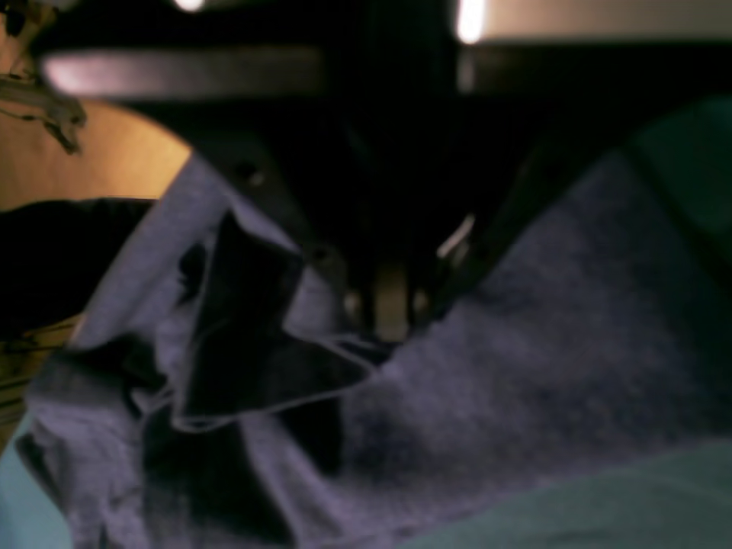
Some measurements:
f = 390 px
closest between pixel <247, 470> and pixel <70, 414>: pixel <247, 470>
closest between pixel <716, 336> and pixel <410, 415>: pixel <716, 336>
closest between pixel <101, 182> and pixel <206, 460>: pixel <206, 460>
